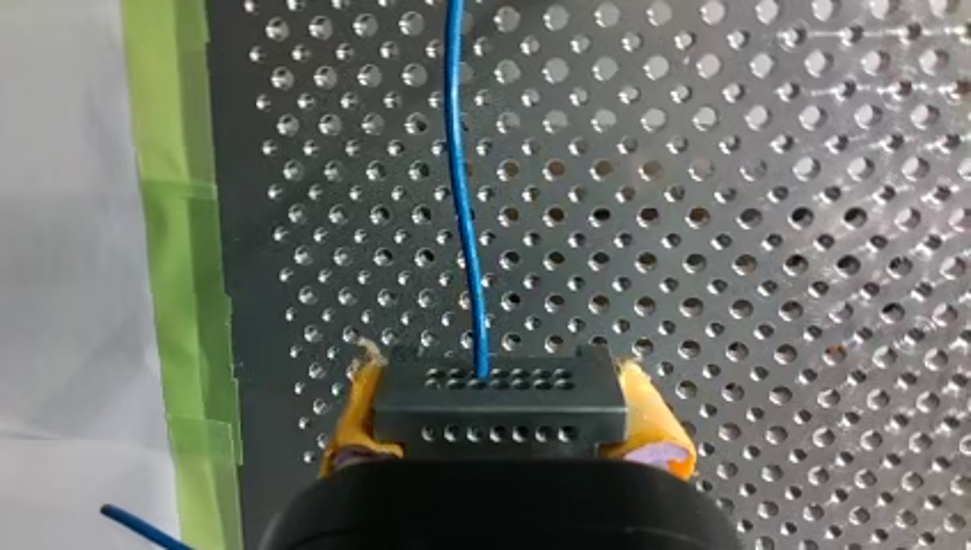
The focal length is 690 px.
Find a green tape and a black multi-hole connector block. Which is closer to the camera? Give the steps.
Green tape: at (166, 37), depth ≈ 30.7 cm
Black multi-hole connector block: at (543, 411), depth ≈ 11.0 cm
Comparison: 11.0 < 30.7
Answer: black multi-hole connector block
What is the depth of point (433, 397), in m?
0.11
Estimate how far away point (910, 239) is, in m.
0.28
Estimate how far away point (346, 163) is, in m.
0.31
